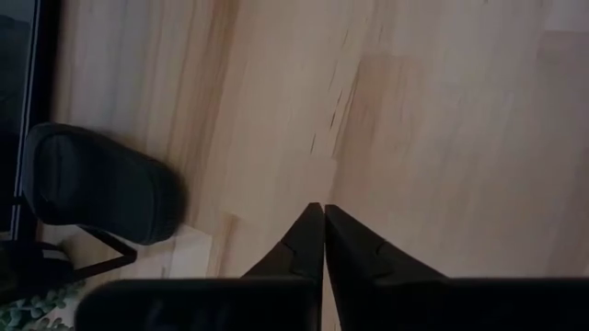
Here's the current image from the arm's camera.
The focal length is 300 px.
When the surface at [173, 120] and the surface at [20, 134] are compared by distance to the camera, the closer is the surface at [173, 120].
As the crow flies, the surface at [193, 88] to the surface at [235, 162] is 8.0 cm.
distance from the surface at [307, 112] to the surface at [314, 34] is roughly 5.6 cm
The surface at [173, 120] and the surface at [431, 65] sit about 22.1 cm from each other.
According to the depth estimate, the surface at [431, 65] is 18.1 cm from the camera.
